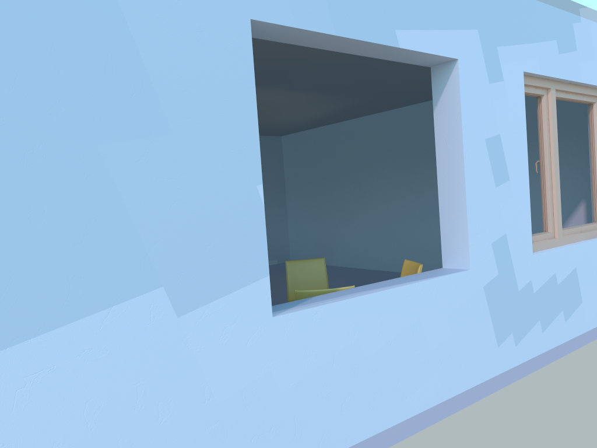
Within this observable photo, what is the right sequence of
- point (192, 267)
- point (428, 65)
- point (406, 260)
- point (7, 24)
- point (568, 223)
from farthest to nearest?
point (568, 223) > point (406, 260) > point (428, 65) > point (192, 267) > point (7, 24)

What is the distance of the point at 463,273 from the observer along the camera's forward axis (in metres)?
3.09

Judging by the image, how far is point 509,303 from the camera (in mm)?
3410

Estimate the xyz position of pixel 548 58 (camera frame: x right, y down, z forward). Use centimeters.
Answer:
(182, -121, 377)

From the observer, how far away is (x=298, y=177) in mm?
9873

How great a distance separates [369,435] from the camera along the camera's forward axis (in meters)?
2.58

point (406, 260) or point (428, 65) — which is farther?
point (406, 260)

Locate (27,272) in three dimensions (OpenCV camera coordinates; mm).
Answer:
(-857, 152, 1637)

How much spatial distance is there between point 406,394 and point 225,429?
3.64 ft

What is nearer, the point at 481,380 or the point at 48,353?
the point at 48,353

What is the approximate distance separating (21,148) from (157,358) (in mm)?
855

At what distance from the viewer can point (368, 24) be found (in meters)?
2.61

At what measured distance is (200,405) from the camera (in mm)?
2007

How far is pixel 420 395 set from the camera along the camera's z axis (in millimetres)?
2830

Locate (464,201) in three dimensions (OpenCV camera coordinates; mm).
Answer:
(1006, -136, 3124)

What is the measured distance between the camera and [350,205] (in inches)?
344

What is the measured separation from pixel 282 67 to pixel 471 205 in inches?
104

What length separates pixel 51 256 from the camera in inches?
66.1

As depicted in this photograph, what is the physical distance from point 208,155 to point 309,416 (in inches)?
49.3

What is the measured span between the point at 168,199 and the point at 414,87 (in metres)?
5.11

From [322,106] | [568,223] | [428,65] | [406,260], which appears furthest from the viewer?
[322,106]

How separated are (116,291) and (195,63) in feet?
3.00

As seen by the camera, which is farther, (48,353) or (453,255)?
(453,255)
